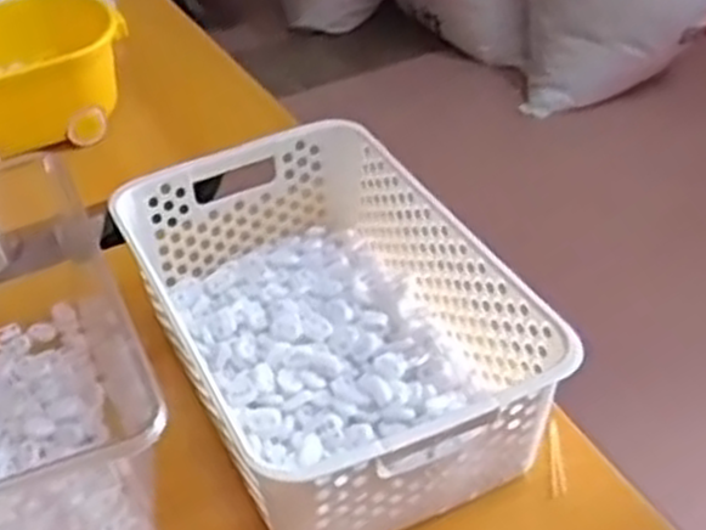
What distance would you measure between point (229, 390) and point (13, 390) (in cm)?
16.5

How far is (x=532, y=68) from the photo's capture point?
1.924 metres

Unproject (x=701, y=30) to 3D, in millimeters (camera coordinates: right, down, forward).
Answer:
(596, -406, 1778)

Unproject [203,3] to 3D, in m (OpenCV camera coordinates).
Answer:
(-0.331, -0.579, 2.124)

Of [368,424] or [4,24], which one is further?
[4,24]

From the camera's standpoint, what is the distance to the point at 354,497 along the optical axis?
55.0 cm

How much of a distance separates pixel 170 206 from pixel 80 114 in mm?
274

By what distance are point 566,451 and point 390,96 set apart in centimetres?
139.2

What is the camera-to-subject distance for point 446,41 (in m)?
2.056

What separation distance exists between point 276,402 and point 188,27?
23.03 inches

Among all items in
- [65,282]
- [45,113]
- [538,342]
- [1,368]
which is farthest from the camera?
[45,113]

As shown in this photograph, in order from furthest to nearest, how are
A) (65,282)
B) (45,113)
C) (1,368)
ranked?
(45,113)
(65,282)
(1,368)

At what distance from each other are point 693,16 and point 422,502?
1.408 metres

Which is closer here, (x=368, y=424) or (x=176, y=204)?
(x=368, y=424)

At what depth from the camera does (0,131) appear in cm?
91.6

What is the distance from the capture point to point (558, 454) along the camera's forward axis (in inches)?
25.40

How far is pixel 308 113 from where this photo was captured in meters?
1.943

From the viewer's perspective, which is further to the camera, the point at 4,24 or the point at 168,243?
the point at 4,24

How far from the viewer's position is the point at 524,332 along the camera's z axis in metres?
0.619

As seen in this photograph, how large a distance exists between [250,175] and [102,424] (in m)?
0.224

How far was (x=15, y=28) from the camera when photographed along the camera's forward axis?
0.961 meters

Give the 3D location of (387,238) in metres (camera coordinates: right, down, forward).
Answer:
(0.024, -0.020, 0.757)

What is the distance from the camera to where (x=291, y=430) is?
632mm
